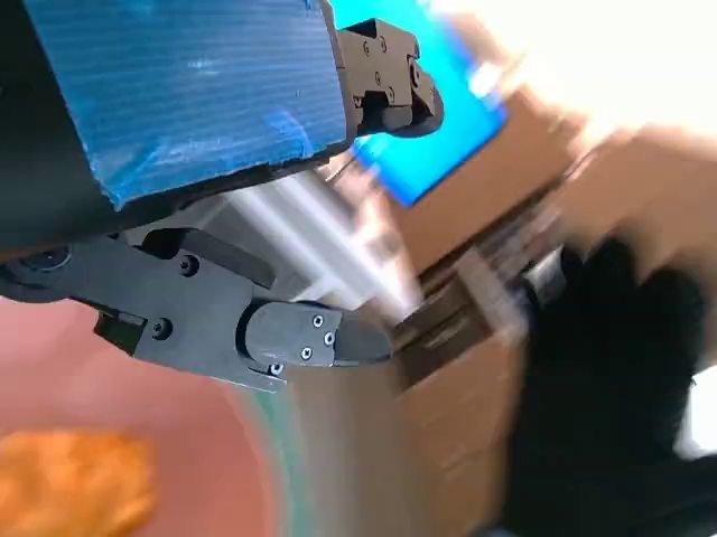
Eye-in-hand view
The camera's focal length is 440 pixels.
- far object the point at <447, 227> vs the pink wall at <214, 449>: The point at <447, 227>.
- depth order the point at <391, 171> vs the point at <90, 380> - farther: The point at <391, 171>.
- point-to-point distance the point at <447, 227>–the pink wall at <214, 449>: 380 cm.
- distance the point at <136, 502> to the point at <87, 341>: 9 cm.
